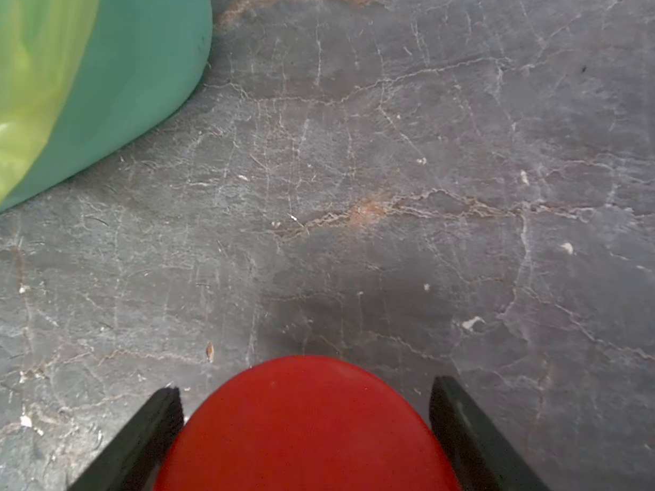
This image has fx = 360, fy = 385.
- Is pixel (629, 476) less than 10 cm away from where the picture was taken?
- no
